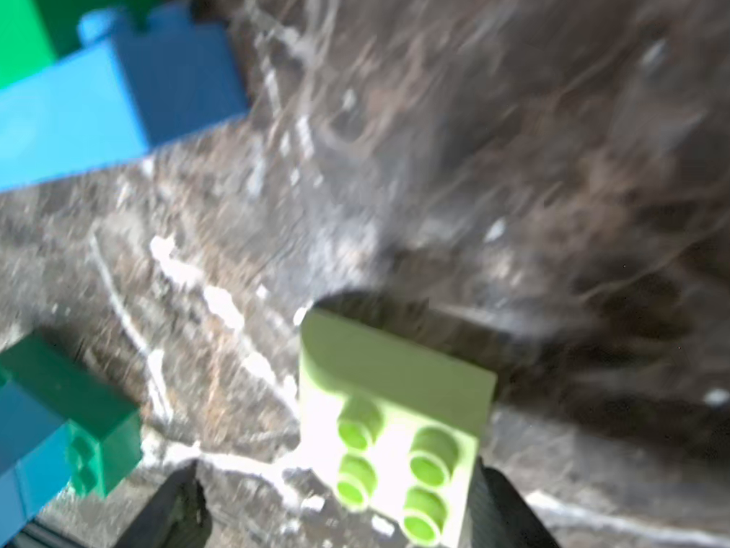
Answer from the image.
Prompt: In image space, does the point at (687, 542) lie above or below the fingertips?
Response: Below.

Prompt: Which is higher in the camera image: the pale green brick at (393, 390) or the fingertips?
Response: The pale green brick at (393, 390).

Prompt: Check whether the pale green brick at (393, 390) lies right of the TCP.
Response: Yes.

